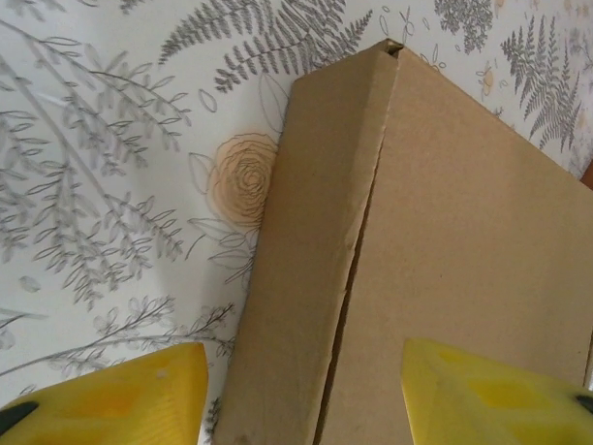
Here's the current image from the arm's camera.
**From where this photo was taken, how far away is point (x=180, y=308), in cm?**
14.4 cm

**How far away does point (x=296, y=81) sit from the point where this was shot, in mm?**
158 mm

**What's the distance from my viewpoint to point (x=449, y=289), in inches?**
6.2 in

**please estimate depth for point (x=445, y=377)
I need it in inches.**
2.8 in

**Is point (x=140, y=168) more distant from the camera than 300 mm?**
no

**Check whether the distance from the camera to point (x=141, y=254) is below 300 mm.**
yes

